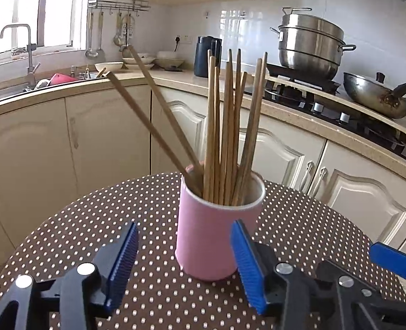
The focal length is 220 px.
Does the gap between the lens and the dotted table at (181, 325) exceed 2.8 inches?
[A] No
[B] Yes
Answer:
B
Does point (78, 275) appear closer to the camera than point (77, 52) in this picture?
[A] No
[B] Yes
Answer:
B
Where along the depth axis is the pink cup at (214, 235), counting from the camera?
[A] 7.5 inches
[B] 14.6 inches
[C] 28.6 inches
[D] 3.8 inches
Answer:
A
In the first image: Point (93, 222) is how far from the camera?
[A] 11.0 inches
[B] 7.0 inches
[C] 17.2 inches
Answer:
A
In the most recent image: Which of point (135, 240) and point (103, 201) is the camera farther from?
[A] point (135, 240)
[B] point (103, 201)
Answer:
B
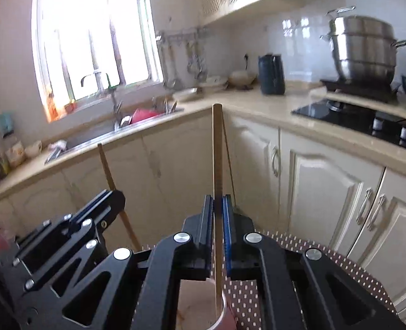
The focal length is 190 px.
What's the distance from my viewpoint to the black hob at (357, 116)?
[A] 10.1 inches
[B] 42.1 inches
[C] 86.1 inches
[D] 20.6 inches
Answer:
D
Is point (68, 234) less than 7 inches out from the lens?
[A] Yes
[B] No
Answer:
A
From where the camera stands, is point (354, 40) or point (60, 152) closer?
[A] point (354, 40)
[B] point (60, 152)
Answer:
A
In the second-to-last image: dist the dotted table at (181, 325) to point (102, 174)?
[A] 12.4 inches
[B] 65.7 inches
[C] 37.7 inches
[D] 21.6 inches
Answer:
C
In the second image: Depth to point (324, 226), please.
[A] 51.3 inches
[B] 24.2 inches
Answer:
B
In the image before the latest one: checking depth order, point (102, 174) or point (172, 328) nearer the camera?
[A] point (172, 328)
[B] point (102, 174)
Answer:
A
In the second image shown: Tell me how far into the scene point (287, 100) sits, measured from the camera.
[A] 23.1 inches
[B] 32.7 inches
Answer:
B
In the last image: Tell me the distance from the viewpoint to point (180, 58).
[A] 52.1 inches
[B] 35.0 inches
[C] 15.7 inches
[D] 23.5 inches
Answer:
A
